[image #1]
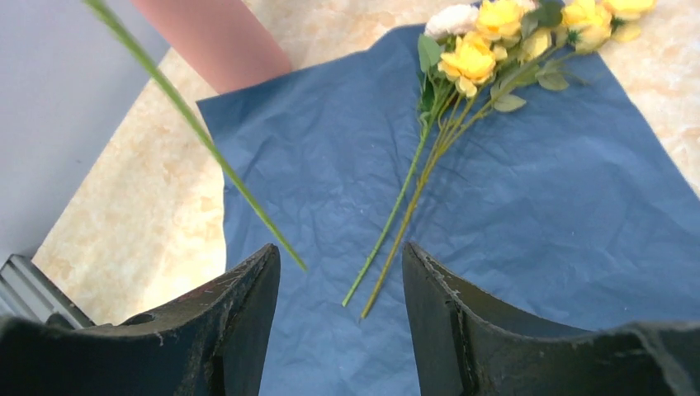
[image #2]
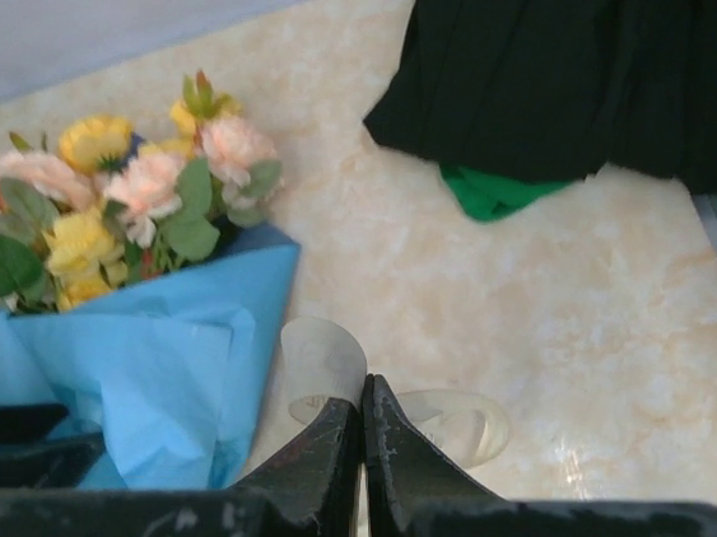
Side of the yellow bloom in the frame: left.
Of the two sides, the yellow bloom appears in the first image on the right.
